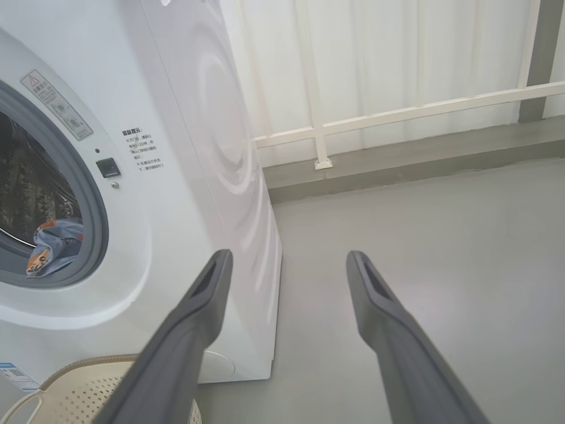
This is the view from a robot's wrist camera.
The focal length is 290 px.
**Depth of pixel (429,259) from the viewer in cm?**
Looks like 76.0 centimetres.

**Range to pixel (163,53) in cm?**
32.9 centimetres or so.

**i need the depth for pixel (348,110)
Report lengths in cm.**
I'd say 120.8 centimetres.

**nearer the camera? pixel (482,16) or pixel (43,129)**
The closer one is pixel (43,129).

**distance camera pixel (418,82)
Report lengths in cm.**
About 112.7 centimetres from the camera.

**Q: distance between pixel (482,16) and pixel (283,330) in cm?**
Roughly 123.2 centimetres.

